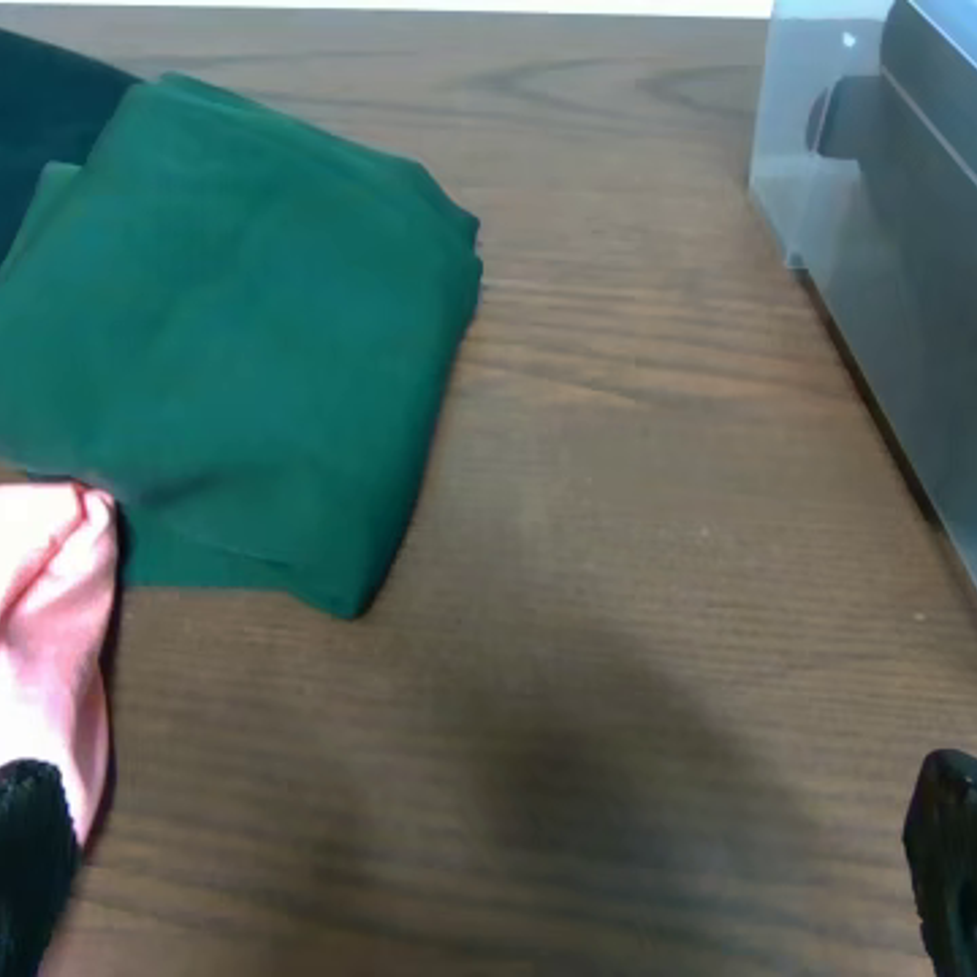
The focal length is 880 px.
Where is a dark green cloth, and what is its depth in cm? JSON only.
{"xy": [199, 354], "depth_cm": 23.8}
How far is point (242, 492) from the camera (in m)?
0.24
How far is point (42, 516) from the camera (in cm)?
22.8
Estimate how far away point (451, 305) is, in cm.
30.7
